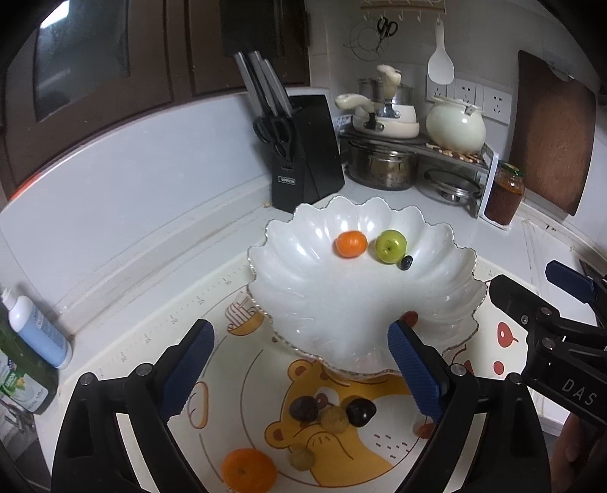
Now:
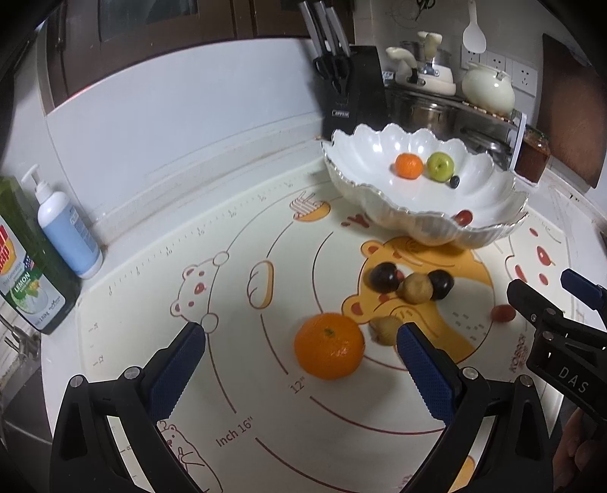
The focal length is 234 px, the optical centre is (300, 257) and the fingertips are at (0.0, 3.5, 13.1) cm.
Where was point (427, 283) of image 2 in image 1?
[341, 421]
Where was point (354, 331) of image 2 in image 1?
[267, 467]
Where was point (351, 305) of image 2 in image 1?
[273, 431]
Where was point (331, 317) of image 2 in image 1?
[243, 458]
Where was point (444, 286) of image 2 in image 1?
[364, 417]
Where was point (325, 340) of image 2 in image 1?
[240, 477]
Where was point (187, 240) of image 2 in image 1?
[137, 347]
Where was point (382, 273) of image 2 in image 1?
[300, 409]
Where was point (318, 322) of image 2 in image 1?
[233, 461]
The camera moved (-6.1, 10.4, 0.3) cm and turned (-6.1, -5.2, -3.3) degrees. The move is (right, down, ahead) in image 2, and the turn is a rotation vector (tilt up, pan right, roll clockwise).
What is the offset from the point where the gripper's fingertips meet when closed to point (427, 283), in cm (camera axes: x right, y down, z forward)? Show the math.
Same point in image 1: (341, 421)
Lens distortion: too large to triangulate
Depth by eye ≈ 17.2 cm
Right of the camera ≈ 10.5 cm
Down from the camera ≈ 2.2 cm
From the fingertips = (right, down, depth) − fingertips = (10.5, 2.2, 17.2) − (0.0, 3.5, 13.1) = (10.5, -1.3, 4.1) cm
Between the fingers? no
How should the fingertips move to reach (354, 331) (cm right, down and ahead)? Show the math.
Same point in image 1: (267, 467)
Lens distortion: too large to triangulate
Depth by eye ≈ 14.2 cm
Right of the camera ≈ 3.5 cm
Down from the camera ≈ 4.7 cm
From the fingertips = (right, down, depth) − fingertips = (3.5, 4.7, 14.2) − (0.0, 3.5, 13.1) = (3.5, 1.2, 1.1) cm
Between the fingers? maybe
